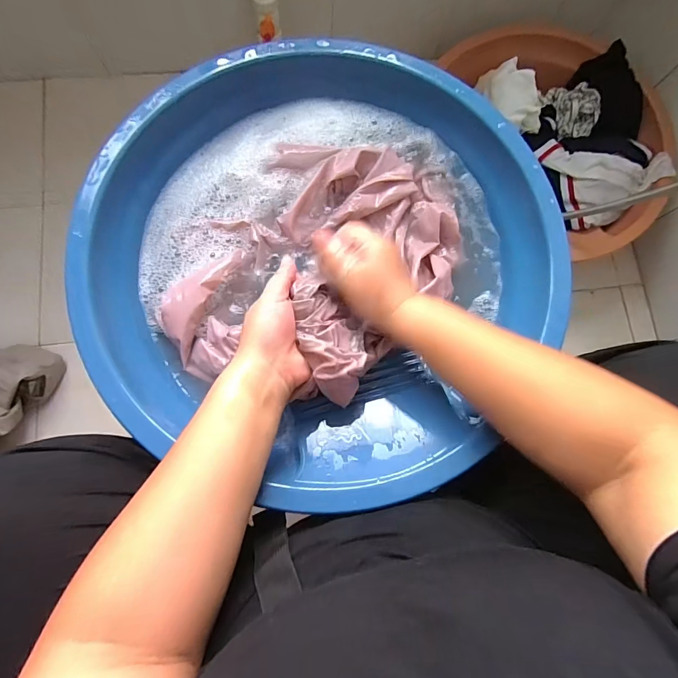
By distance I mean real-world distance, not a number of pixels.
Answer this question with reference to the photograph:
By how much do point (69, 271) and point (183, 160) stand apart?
0.627 feet

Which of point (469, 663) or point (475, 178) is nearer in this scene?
point (469, 663)

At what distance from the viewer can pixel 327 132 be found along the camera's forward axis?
474mm

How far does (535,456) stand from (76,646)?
31.9cm

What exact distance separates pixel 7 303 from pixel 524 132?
111.9cm

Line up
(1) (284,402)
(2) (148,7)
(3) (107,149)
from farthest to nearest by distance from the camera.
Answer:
1. (2) (148,7)
2. (3) (107,149)
3. (1) (284,402)

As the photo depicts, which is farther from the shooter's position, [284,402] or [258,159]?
[258,159]

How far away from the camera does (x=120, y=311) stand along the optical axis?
1.324 ft

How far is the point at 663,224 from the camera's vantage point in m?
0.813

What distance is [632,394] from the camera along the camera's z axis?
10.68 inches

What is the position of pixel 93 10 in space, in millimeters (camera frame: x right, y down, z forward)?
(-468, -627, 751)

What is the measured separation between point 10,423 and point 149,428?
53.5cm

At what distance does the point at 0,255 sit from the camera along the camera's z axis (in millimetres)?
846

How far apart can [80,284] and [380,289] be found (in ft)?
0.925

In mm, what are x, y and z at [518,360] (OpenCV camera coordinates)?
(138, 16, 302)

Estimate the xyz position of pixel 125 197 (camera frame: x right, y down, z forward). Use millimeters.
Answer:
(-227, -150, 419)

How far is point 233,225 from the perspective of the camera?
18.10 inches

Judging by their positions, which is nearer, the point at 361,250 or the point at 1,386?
the point at 361,250

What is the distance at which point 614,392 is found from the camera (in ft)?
0.899

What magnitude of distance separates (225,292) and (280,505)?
23.4 centimetres

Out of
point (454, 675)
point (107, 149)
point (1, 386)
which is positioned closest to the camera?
point (454, 675)

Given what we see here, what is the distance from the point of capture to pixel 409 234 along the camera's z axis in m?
0.480

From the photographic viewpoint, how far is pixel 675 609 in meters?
0.192
